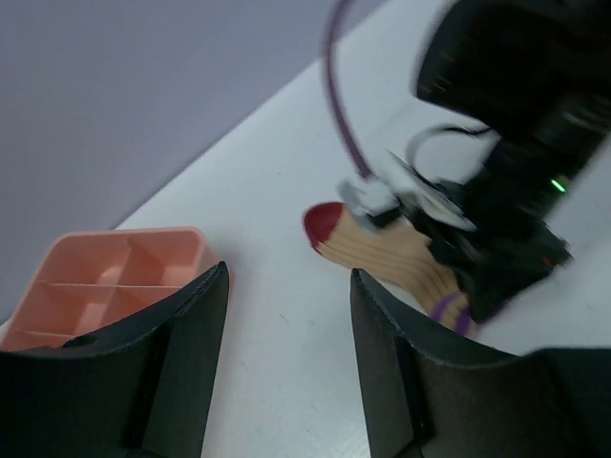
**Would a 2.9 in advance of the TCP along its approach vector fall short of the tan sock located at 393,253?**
yes

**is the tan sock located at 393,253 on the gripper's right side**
yes

